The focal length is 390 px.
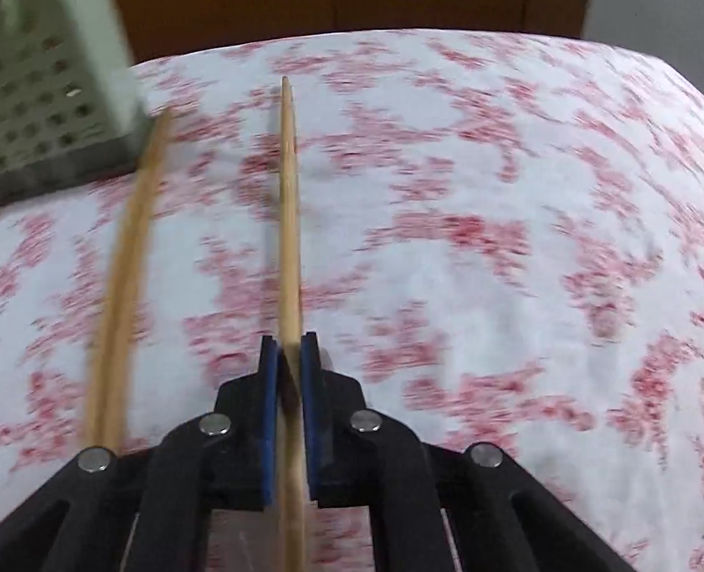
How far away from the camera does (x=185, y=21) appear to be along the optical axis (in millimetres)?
983

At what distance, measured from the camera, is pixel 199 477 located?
0.06 m

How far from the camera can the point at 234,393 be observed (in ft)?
0.30

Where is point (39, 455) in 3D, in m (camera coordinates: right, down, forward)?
(-0.112, 0.068, 0.101)

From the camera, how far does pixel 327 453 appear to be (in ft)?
0.25

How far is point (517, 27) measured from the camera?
1243mm

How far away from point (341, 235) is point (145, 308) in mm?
86

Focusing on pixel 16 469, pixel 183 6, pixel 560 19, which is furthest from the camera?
pixel 560 19

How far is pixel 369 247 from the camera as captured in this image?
0.519ft

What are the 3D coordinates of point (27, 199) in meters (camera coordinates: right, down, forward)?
(-0.197, -0.050, 0.175)

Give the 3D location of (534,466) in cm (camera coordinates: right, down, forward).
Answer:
(6.2, 6.0, 11.0)

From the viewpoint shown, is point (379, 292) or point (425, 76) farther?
point (425, 76)

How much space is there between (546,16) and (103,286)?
180.0 centimetres

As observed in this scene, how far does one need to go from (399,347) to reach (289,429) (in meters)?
0.05

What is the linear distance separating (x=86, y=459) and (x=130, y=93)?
0.641 feet

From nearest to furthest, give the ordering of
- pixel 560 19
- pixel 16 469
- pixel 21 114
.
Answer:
pixel 16 469 → pixel 21 114 → pixel 560 19

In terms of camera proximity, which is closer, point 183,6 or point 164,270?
point 164,270

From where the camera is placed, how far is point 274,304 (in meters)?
0.14

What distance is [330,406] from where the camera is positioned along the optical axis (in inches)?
3.49

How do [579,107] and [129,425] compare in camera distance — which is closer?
[129,425]

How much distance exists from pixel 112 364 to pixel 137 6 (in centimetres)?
132.8

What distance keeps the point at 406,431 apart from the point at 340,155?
0.487ft

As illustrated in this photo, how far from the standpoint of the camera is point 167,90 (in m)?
0.24
